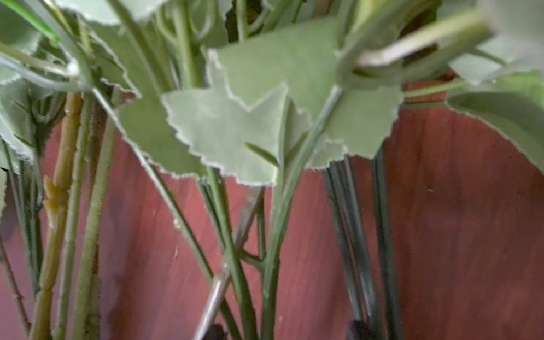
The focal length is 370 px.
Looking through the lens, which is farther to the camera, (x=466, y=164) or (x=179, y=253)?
(x=179, y=253)

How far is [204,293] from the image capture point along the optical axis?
0.542ft

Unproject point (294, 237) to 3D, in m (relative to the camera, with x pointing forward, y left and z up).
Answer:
(0.145, -0.009, -0.024)

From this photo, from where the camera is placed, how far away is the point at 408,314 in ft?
0.388

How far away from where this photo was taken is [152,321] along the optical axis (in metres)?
0.178

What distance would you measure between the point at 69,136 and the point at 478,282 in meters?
0.183

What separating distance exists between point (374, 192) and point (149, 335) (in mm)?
121

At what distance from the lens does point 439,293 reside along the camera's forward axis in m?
0.115

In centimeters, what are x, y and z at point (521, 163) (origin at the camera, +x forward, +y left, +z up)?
(10.7, -7.4, 0.2)

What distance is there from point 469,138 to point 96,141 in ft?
0.577

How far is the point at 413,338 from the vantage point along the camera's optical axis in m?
0.117

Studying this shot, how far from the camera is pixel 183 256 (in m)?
0.175

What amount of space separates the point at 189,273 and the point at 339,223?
3.03 inches

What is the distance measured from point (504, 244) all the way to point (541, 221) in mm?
12

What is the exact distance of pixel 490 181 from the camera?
0.111 m

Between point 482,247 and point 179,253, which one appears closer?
point 482,247

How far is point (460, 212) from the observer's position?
11.5 centimetres

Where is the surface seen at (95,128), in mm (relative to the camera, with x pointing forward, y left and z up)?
(198, 93, 22)

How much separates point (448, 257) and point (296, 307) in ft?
0.185

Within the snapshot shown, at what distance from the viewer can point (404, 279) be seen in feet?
0.396
